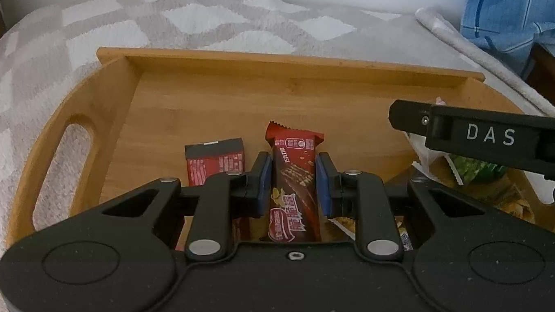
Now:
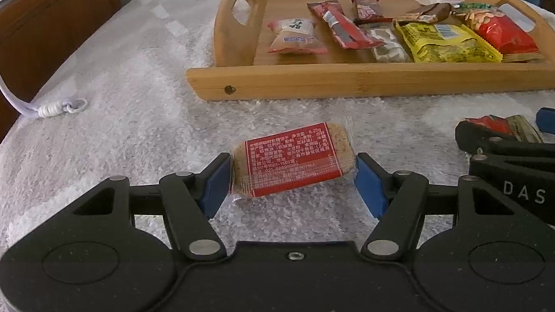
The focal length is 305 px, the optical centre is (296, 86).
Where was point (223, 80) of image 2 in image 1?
out of view
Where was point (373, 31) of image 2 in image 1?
hidden
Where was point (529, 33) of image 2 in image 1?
[548, 210]
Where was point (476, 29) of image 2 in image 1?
hidden
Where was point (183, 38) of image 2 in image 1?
[5, 190]
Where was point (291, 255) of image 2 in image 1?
on the gripper
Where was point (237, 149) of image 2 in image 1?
out of view
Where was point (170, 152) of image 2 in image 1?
out of view
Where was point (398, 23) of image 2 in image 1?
hidden
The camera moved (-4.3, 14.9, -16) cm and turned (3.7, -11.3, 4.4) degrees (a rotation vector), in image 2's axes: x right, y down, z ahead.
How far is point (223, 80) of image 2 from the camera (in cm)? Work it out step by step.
Match in image 1: out of view, so can't triangulate
Depth by eye ≈ 20.5 cm
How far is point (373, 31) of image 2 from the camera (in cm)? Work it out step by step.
Match in image 1: hidden, so can't triangulate
Depth by eye ≈ 25.8 cm
